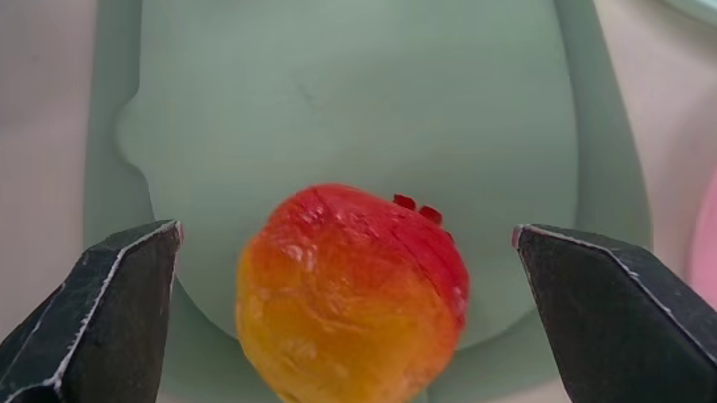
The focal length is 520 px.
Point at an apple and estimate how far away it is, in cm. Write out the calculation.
Position in the image: (350, 300)
Edges: (236, 283), (463, 331)
Apparent span = sqrt((463 - 236)**2 + (331 - 283)**2) = 232 px
Real span ~ 6.2 cm
Distance from the camera = focal length * real span / apparent span = 520 * 6.2 / 232 = 13.9 cm
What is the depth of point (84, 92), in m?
0.222
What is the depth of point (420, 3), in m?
0.218
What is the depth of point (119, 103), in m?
0.216
